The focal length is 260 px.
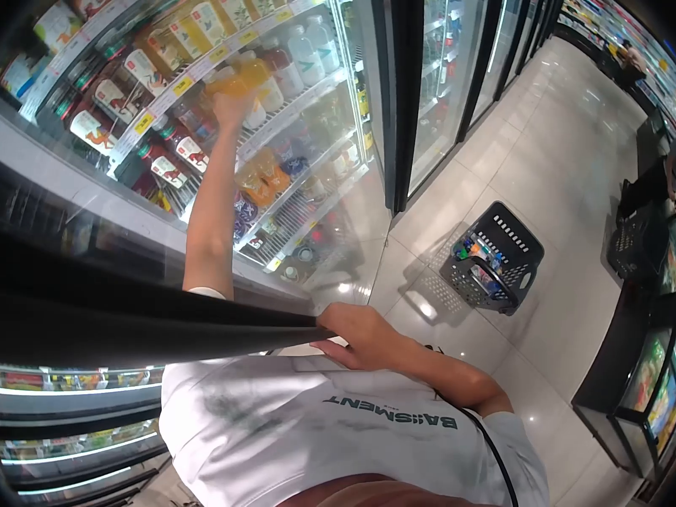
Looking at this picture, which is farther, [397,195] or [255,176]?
[397,195]

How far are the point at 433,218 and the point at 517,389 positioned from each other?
4.340ft

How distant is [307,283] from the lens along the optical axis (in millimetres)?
1275

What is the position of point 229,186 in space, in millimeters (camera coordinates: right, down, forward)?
(-186, -117, 411)

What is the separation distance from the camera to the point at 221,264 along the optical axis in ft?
1.13

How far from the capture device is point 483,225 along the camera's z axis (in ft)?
4.51

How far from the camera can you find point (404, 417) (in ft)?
0.83

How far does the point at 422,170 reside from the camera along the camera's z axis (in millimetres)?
1369

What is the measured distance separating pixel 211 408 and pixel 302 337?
149 millimetres

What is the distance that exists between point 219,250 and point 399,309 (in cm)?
137.7

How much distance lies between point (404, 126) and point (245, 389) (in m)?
0.76

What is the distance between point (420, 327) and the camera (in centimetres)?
152.2

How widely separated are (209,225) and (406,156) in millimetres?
734

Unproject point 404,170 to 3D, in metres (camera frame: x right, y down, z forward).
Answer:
(0.258, -0.323, 0.953)

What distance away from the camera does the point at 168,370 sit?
203 mm

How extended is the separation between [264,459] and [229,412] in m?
0.06

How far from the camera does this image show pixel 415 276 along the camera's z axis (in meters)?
1.58

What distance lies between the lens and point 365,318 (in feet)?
1.08

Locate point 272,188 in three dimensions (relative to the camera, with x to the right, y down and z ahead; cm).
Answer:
(-21.6, -21.7, 82.9)
